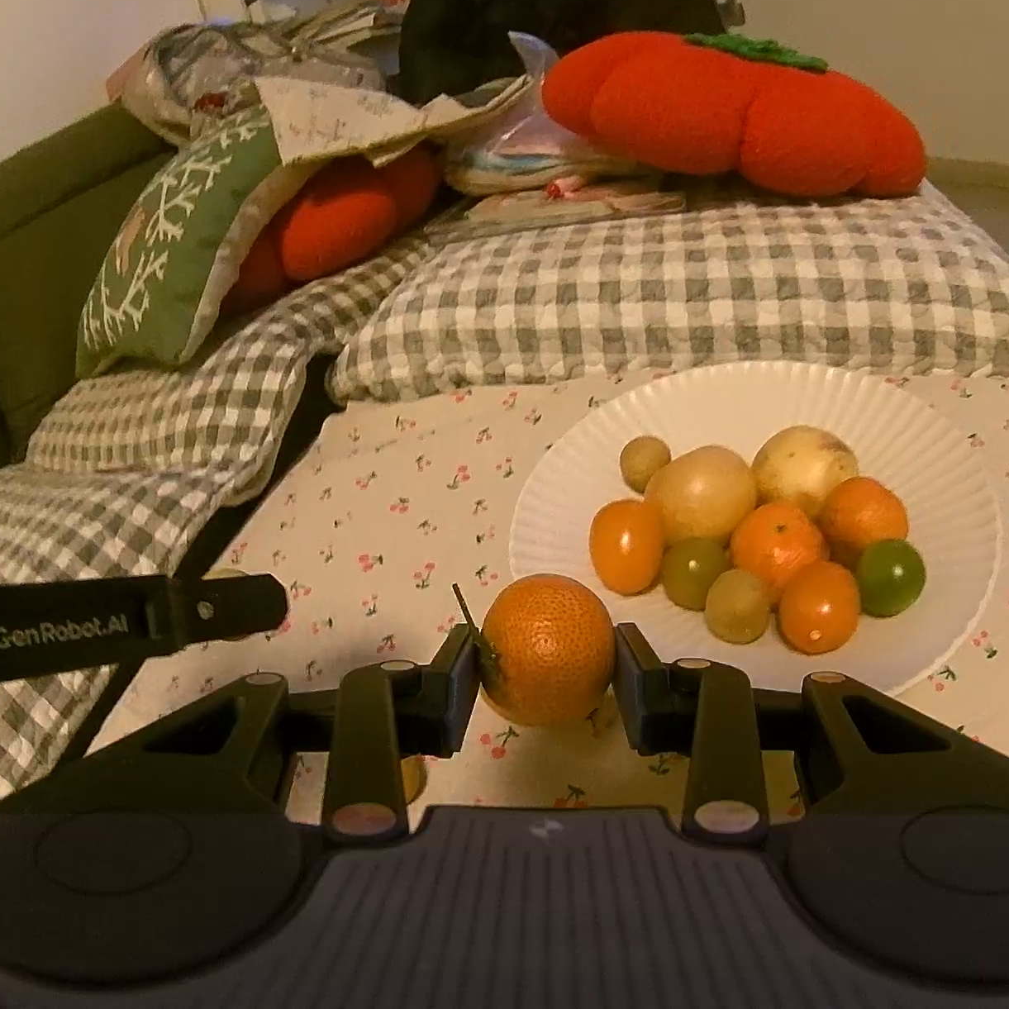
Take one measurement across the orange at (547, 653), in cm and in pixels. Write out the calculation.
True span ≈ 3.3 cm
Edge pixels: (547, 574), (547, 726)
Span in the image = 726 - 574 = 152 px
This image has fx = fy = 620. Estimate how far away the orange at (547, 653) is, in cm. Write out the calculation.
Depth = focal length · true span / span in the image = 620 · 3.3 / 152 = 13.5 cm
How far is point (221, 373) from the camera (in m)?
0.448
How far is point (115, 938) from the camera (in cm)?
3.2
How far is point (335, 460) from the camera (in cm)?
43.2
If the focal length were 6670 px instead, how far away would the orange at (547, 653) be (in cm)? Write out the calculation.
Depth = focal length · true span / span in the image = 6670 · 3.3 / 152 = 144.8 cm
